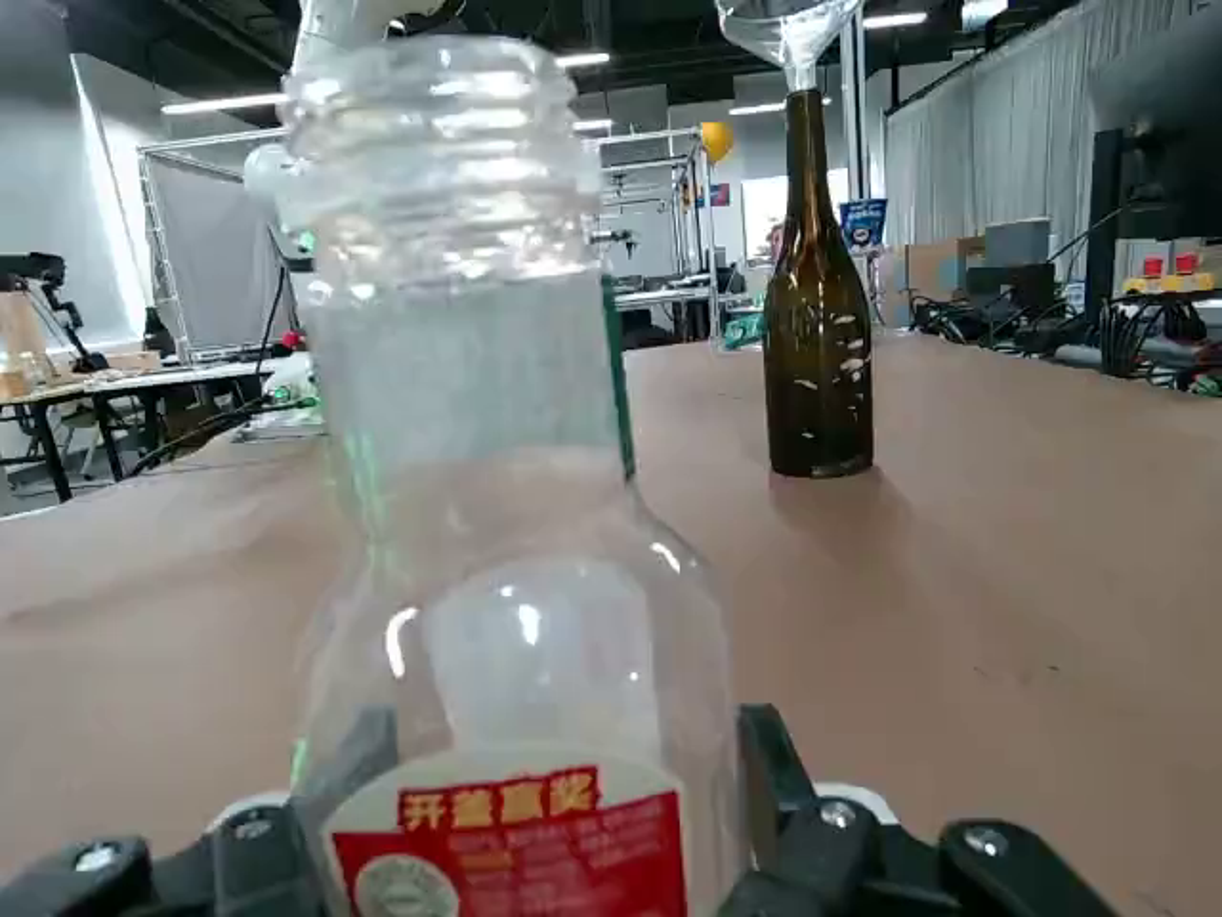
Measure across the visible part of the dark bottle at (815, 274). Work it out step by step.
Physical span ≈ 29.2 cm
Edges: (810, 90), (821, 476)
Span in the image = √((821 - 810)² + (476 - 90)²) = 386 px
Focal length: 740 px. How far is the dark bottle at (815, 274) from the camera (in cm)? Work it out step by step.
Depth = focal length × physical span / span in the image = 740 × 29.2 / 386 = 56.0 cm
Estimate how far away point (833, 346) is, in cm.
57.1
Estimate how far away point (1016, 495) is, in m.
0.51
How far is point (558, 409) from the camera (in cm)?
11.1
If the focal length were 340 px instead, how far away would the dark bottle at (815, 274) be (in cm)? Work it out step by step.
Depth = focal length × physical span / span in the image = 340 × 29.2 / 386 = 25.7 cm
